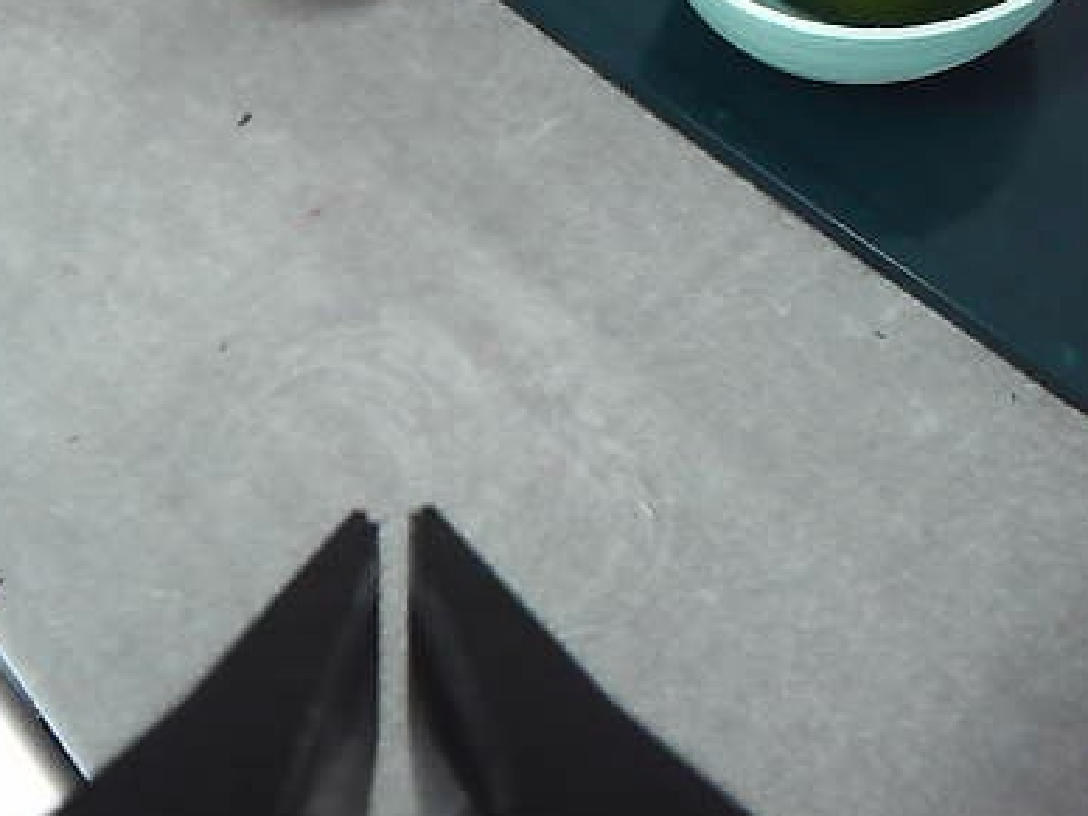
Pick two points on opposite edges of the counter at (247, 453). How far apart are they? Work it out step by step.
Real size ≈ 23.9 cm
Edges: (49, 718), (553, 45)
Apparent size = √((553 - 49)² + (718 - 45)²) = 841 px
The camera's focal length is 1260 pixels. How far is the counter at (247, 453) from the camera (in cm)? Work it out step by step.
Distance from the camera = focal length · real size / apparent size = 1260 · 23.9 / 841 = 35.8 cm
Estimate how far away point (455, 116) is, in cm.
38.6
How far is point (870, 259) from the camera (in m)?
0.338
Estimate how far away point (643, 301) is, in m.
0.348
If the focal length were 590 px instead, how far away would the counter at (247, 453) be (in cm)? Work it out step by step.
Distance from the camera = focal length · real size / apparent size = 590 · 23.9 / 841 = 16.8 cm
